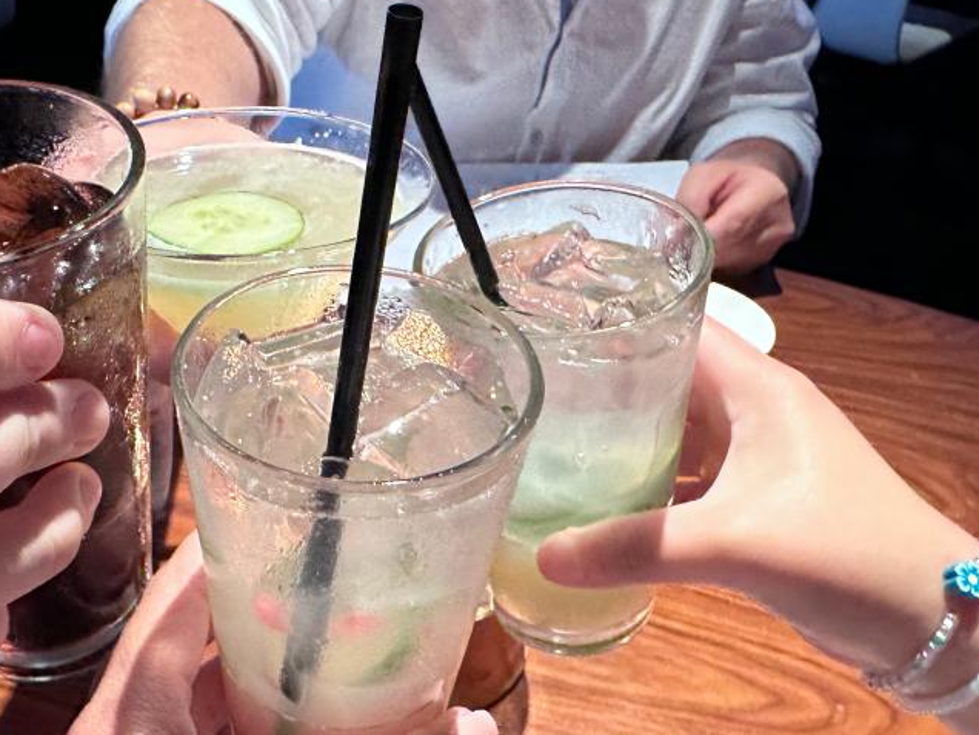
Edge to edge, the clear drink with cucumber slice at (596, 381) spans 0.08 m.
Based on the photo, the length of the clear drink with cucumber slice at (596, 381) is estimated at 0.13 m.
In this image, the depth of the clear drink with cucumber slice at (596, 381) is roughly 0.41 m.
